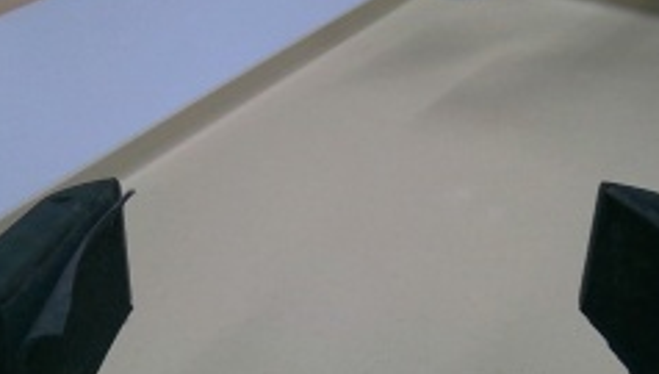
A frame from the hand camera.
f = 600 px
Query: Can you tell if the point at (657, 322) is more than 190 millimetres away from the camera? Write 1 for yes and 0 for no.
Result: 0
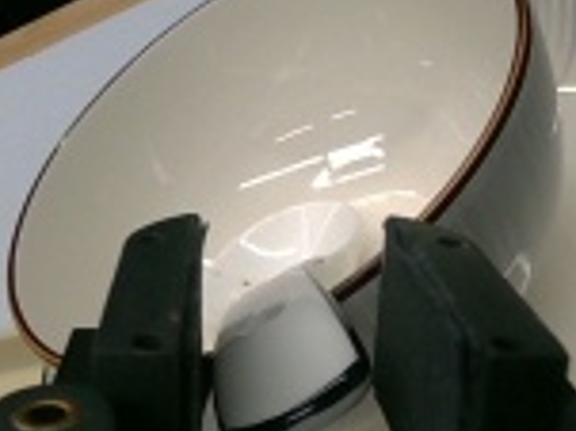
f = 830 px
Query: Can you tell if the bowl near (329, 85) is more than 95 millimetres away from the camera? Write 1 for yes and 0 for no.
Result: 1
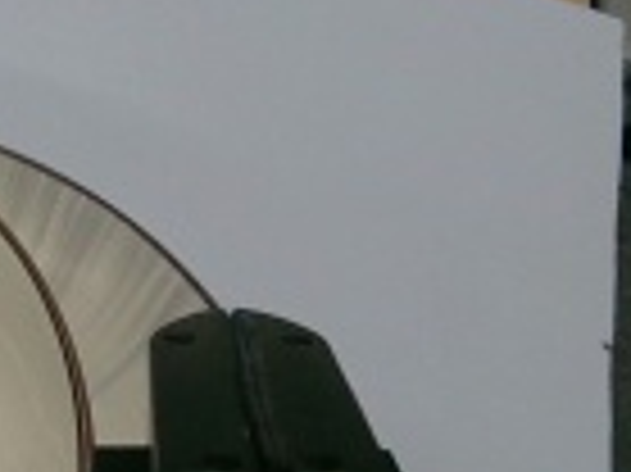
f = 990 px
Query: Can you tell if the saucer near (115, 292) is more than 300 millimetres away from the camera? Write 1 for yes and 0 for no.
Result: 0
